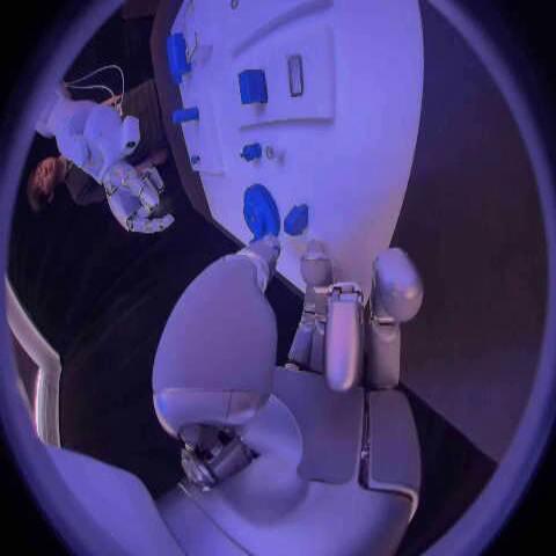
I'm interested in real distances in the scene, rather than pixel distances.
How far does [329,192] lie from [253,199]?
0.328 feet

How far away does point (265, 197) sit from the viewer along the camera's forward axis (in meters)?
0.176

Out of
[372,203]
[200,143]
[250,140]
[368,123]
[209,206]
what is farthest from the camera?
[209,206]

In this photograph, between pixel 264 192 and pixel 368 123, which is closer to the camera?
pixel 368 123

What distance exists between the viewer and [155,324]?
50.3cm

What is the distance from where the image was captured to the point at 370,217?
0.110 metres

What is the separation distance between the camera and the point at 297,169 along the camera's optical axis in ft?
0.443

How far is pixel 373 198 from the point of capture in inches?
3.93

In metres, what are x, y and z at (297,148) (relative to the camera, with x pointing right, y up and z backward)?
(0.013, 0.091, -0.122)

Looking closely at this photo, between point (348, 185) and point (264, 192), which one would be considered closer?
point (348, 185)

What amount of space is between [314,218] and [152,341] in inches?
25.77

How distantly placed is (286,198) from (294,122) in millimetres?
68

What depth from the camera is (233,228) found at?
299 mm

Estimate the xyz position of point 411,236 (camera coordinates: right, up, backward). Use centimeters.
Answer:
(9.3, 2.4, -8.9)

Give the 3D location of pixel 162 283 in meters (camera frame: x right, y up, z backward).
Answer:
(-0.559, -0.018, -0.622)

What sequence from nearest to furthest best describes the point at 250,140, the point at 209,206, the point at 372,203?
the point at 372,203, the point at 250,140, the point at 209,206

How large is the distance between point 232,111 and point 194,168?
199 millimetres

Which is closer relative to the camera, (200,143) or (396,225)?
(396,225)

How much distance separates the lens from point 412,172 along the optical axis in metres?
0.069

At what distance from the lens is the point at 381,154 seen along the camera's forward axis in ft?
0.258

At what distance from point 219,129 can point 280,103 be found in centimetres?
12.0

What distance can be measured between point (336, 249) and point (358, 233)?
0.031 m

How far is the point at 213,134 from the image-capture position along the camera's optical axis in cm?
18.4
